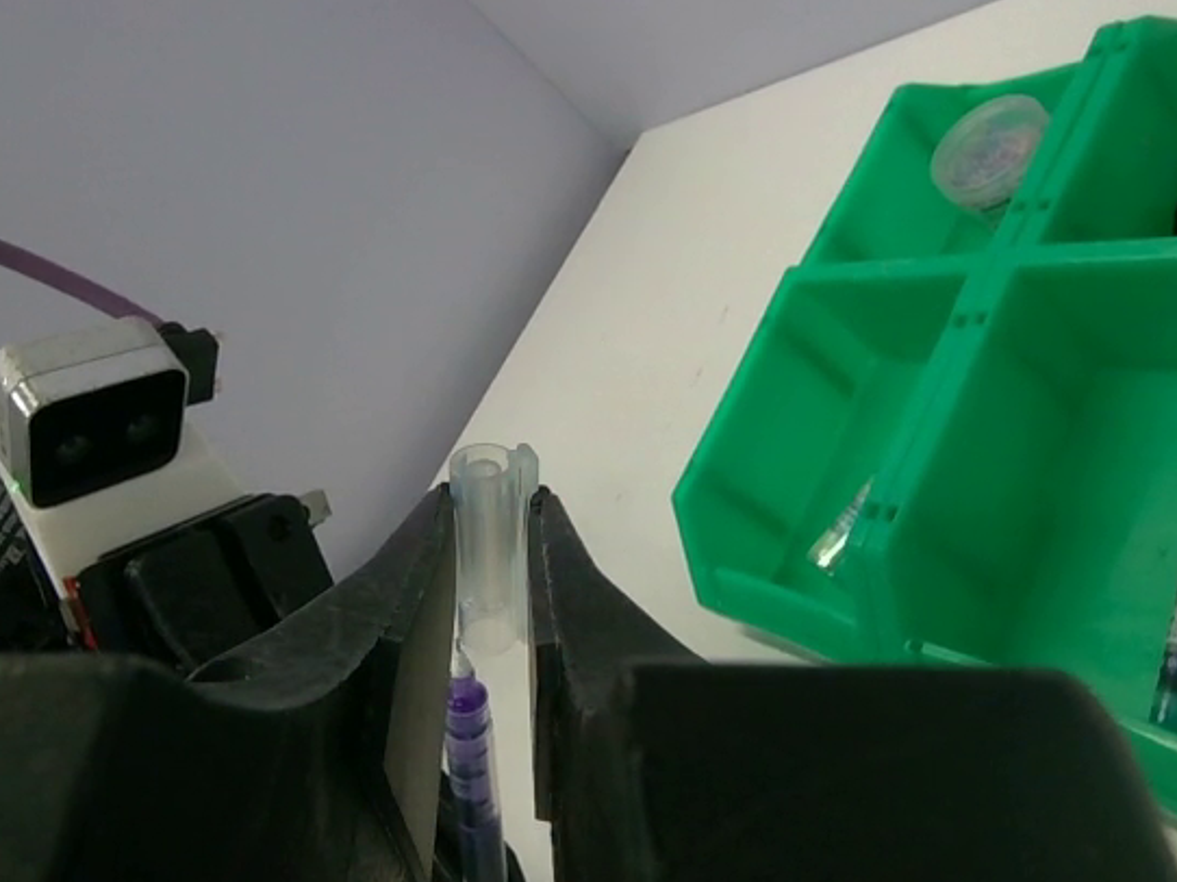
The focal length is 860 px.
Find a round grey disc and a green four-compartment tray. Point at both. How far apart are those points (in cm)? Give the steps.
Round grey disc: pixel (984, 144), depth ≈ 44.1 cm
Green four-compartment tray: pixel (984, 290), depth ≈ 34.3 cm
Offset in the image plane ≈ 10.4 cm
Depth offset = 44.1 - 34.3 = 9.8 cm
Straight-line distance = √(offset in the image plane² + depth offset²) = √(10.4² + 9.8²) = 14.3 cm
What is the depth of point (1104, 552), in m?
0.33
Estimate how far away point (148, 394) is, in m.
0.22
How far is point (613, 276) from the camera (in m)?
0.81
